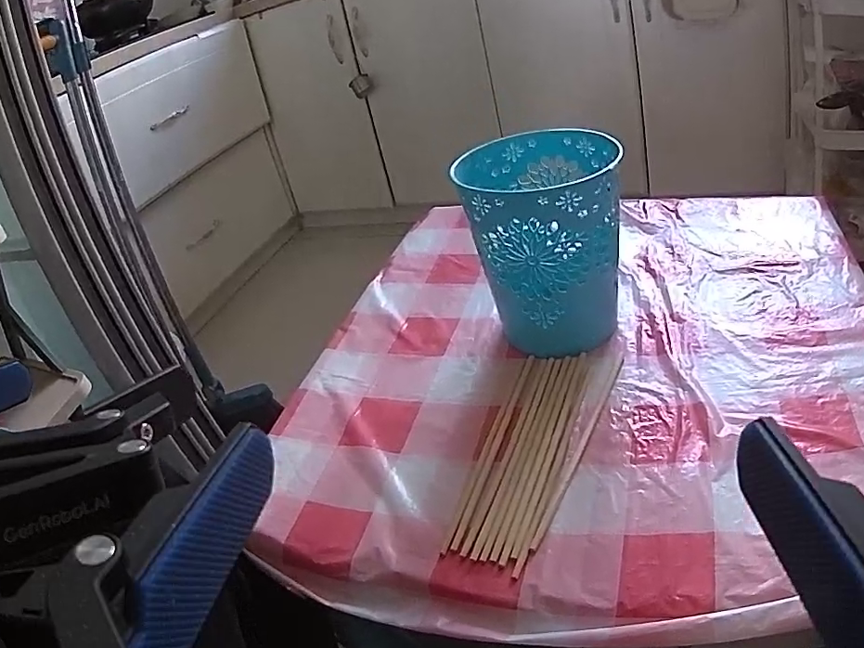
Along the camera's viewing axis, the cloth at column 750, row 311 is 46.9 cm out.
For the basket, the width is 10.7 cm.
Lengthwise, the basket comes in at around 19.2 cm.
